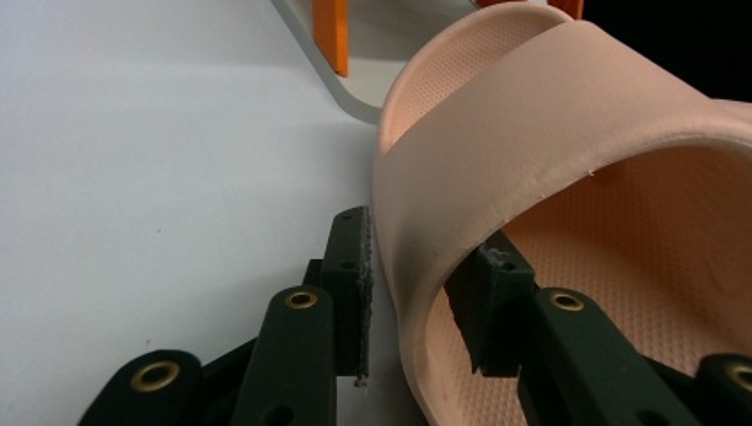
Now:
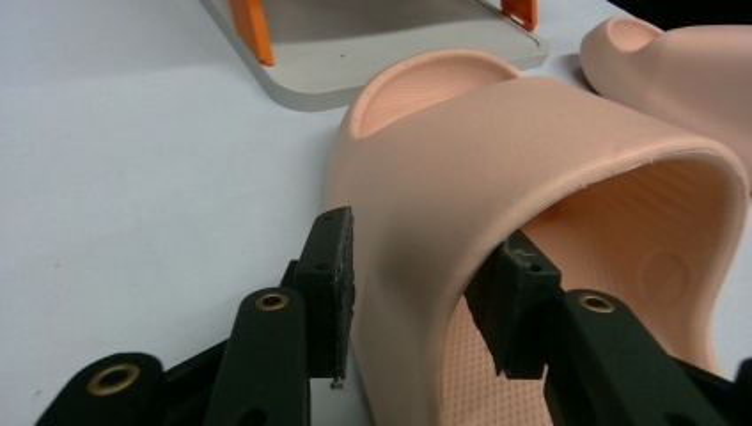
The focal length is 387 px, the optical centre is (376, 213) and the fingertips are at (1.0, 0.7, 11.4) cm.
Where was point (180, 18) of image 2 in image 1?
[258, 20]
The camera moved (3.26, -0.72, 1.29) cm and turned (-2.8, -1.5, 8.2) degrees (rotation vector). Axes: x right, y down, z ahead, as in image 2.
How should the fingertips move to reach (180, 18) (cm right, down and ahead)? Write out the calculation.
Same point in image 1: (258, 20)
Lens distortion: small
Without the rotation = (258, 20) rotated by (2.8, 1.5, -8.2) degrees = (238, 16)
Shift in x = 238 − 180 = 58 px
Pixels from centre = 238 − 376 = -138 px
Depth = (focal length × move right − pixels from centre × move ahead) ÷ shift = (387 × 3.26 − (-138) × 1.29) ÷ 58 = (1261.62 − (-178.02)) ÷ 58 = 1439.64 ÷ 58 = 24.8 cm
Right of the camera ≈ -12.7 cm
Down from the camera ≈ -12.6 cm
Offset = (right, down, depth) − fingertips = (-12.7, -12.6, 24.8) − (1.0, 0.7, 11.4) = (-13.7, -13.3, 13.4) cm
Is that point where the fingertips would close? no
